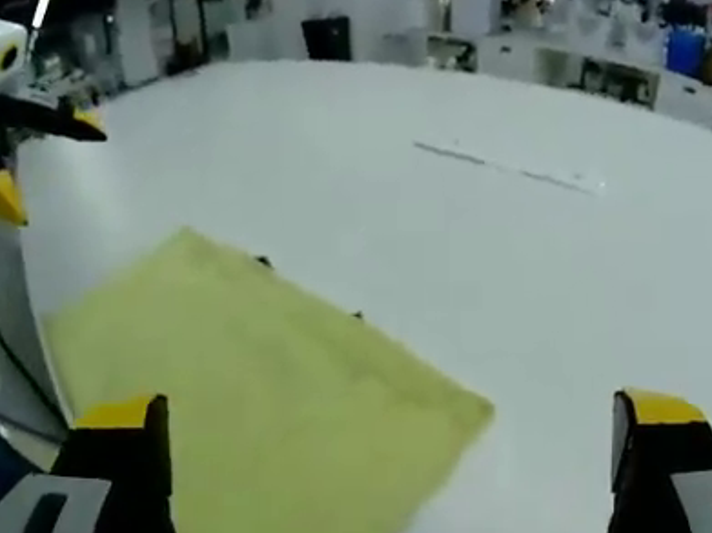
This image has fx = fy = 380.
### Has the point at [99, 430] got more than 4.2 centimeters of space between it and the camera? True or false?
true

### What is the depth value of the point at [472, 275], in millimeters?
328

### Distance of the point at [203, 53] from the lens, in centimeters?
553.4

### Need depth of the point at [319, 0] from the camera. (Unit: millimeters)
2574

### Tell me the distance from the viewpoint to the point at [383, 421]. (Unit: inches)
8.9

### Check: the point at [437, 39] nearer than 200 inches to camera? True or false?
true

